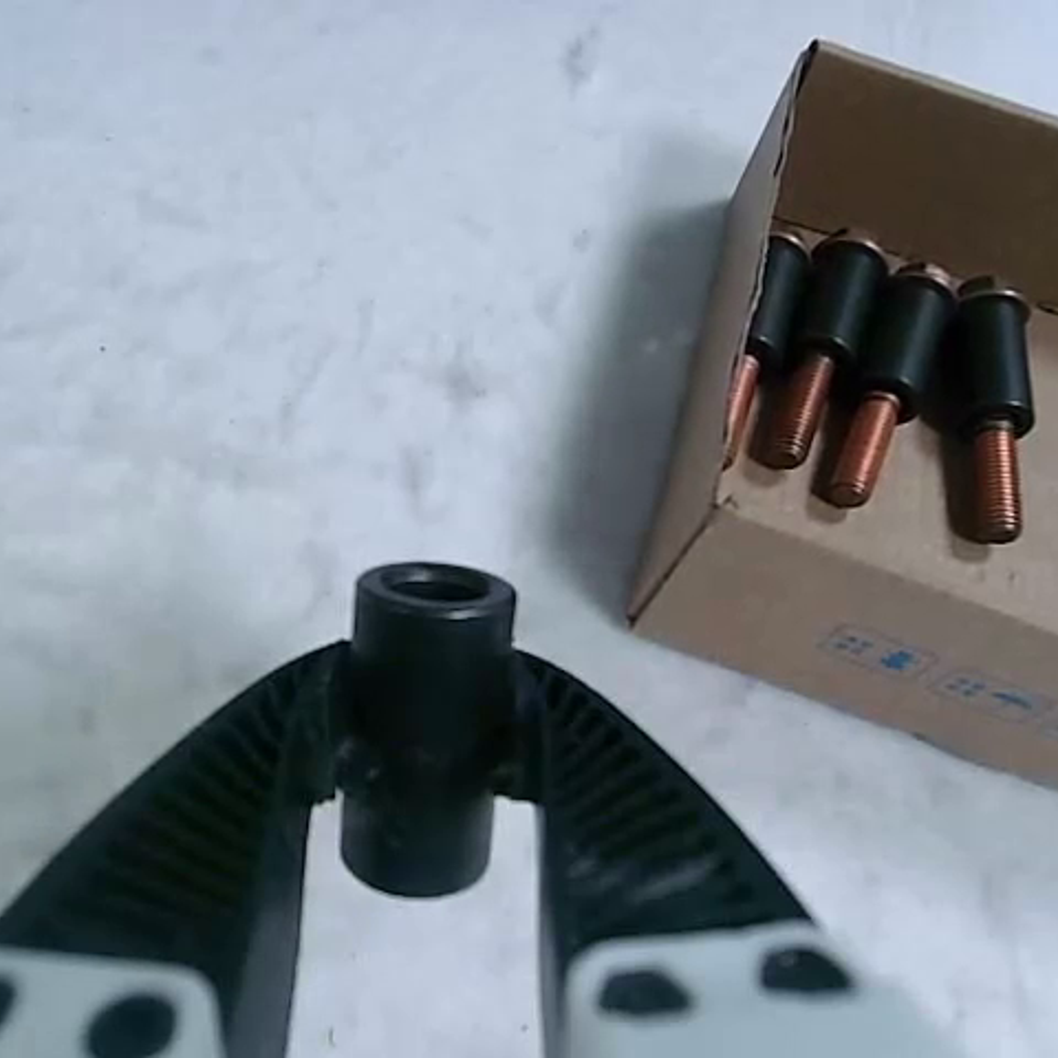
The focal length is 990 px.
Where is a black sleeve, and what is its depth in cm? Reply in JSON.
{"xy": [419, 715], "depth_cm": 12.3}
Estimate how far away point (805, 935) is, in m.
0.081
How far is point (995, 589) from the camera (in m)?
0.229
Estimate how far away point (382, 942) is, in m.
0.175
